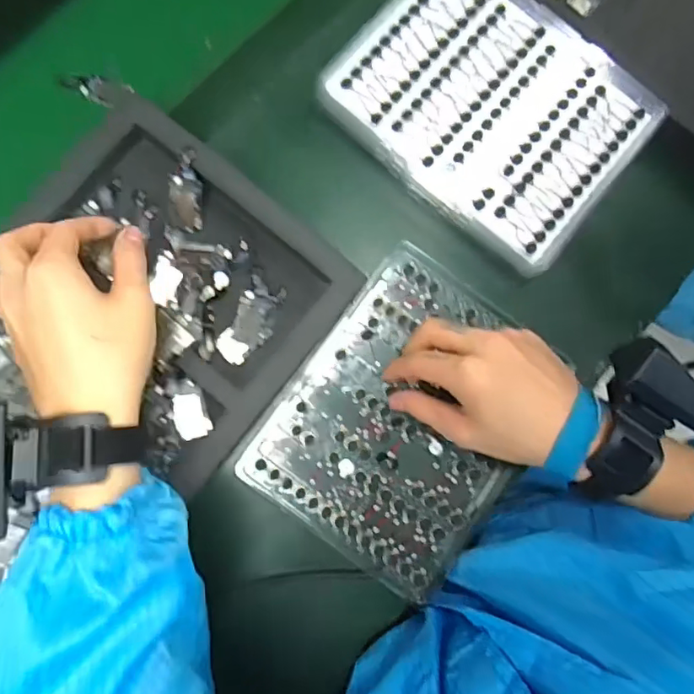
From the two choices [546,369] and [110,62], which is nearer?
[546,369]

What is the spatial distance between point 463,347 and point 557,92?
0.222 metres

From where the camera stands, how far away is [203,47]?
43.3 cm

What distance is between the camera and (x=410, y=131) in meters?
0.400

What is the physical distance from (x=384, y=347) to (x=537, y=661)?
0.719ft

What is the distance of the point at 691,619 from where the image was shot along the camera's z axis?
24.0cm

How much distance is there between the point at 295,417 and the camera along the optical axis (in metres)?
0.406

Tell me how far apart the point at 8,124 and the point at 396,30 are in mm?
307

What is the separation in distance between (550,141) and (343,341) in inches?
8.66

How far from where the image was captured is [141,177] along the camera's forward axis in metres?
0.395

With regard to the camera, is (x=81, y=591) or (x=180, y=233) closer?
(x=81, y=591)

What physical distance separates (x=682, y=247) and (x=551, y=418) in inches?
9.11

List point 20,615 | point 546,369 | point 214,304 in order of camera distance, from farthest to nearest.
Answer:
1. point 214,304
2. point 546,369
3. point 20,615

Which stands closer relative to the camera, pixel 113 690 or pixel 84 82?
pixel 113 690

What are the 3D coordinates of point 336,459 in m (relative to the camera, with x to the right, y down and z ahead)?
(-0.008, 0.084, 0.408)

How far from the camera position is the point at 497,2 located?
41.2 centimetres

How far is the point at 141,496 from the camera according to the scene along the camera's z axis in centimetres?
28.8

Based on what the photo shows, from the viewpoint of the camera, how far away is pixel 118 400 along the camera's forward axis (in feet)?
0.925

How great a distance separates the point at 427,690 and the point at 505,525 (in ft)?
0.486

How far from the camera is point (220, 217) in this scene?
399mm

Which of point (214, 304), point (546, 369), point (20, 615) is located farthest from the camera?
point (214, 304)

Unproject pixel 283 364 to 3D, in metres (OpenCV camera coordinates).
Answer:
(-0.047, 0.013, 0.403)

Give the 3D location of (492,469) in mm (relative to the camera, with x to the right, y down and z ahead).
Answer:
(108, 90, 410)
